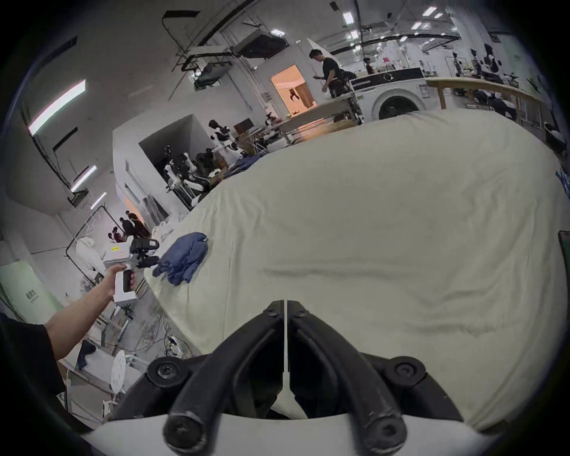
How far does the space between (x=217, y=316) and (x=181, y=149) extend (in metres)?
6.543

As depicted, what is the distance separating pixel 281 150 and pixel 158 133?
4.398 m

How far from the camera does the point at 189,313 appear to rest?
0.310m

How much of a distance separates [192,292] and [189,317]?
0.072 metres

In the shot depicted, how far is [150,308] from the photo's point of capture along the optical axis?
5.071ft

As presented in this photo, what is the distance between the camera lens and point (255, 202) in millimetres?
555

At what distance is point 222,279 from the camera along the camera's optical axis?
0.342 meters

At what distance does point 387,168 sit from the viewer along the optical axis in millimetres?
345

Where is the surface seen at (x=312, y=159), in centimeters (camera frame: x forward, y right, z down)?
(62.4, 10.6, -26.8)

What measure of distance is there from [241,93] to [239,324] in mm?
6837

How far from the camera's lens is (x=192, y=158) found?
502.9cm

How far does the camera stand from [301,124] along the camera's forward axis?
142.2 cm

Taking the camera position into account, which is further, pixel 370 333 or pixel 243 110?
pixel 243 110

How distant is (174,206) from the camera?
3.575 meters

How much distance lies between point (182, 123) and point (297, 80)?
13.664 feet

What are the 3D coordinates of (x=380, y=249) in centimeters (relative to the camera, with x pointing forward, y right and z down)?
(21.7, 13.6, 3.1)

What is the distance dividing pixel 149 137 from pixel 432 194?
5.101 metres

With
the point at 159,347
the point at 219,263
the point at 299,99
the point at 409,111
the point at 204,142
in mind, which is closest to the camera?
the point at 219,263

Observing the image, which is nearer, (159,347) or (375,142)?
(375,142)

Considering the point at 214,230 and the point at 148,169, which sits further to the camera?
the point at 148,169

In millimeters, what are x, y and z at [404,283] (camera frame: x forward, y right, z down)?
(162, 143, 67)

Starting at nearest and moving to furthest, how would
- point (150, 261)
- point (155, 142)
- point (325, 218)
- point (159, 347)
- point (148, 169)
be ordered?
point (325, 218) < point (150, 261) < point (159, 347) < point (148, 169) < point (155, 142)

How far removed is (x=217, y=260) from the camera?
409 mm
